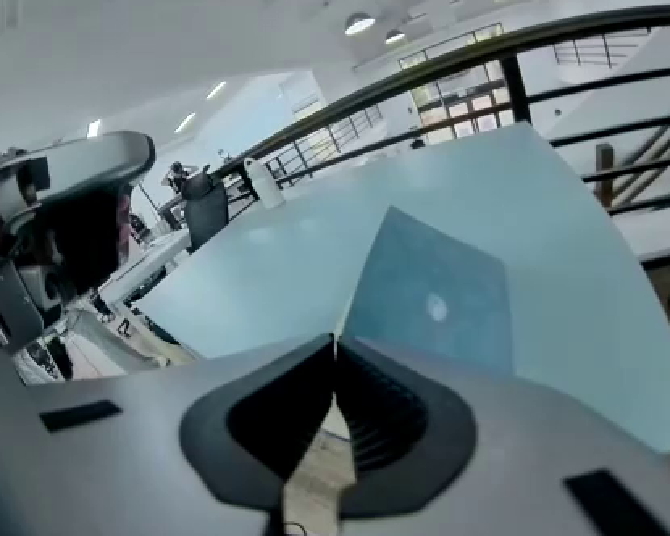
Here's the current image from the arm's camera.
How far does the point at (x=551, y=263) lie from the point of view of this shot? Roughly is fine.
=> The point at (x=551, y=263) is at a depth of 0.22 metres.
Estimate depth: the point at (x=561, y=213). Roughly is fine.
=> From the viewpoint of this photo, the point at (x=561, y=213) is 0.26 metres away.
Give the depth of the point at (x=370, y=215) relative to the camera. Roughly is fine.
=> The point at (x=370, y=215) has a depth from the camera of 0.53 metres.
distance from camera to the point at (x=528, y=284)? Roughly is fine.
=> The depth of the point at (x=528, y=284) is 0.23 metres.
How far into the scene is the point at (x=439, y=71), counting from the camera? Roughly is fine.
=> The distance from the camera to the point at (x=439, y=71) is 0.60 metres.
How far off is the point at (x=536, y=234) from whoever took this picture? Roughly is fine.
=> The scene depth at the point at (x=536, y=234) is 0.26 metres.
